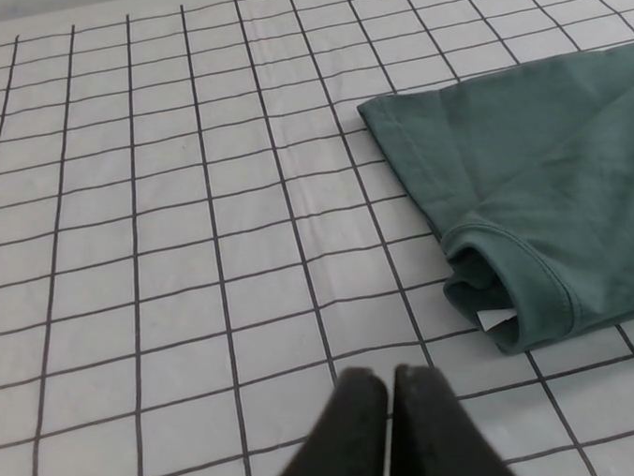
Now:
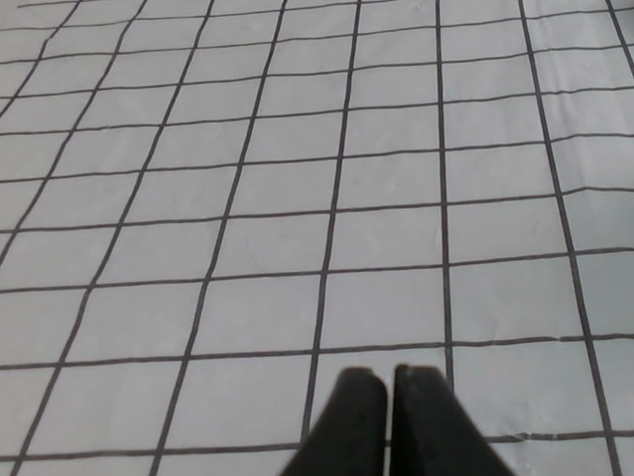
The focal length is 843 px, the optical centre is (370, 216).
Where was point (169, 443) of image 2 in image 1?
out of view
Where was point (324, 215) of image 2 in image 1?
[130, 359]
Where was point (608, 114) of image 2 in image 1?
[347, 231]
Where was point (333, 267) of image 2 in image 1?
[145, 406]
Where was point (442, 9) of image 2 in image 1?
[206, 146]
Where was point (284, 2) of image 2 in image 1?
[62, 152]
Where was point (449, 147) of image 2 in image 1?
[227, 279]
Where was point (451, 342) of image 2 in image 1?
[248, 452]
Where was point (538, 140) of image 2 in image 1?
[296, 262]
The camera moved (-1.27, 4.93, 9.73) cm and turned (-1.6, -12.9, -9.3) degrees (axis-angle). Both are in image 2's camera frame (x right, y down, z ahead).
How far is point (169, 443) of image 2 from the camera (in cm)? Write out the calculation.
Match in image 1: out of view, so can't triangulate
Depth ≈ 28.1 cm
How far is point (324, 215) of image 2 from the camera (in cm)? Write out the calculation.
Match in image 1: (130, 359)
Lens distortion: small
Corrected for the turn = (130, 359) rotated by (1.6, 12.9, 9.3) degrees = (309, 306)
Disparity in y = 306 - 215 = 91 px
Pixels from centre = 306 - 216 = 90 px
Depth = (focal length × move down - pixels from centre × move ahead) / disparity = (843 × 4.93 - 90 × 9.73) / 91 = (4155.99 - 875.7) / 91 = 3280.29 / 91 = 36.0 cm
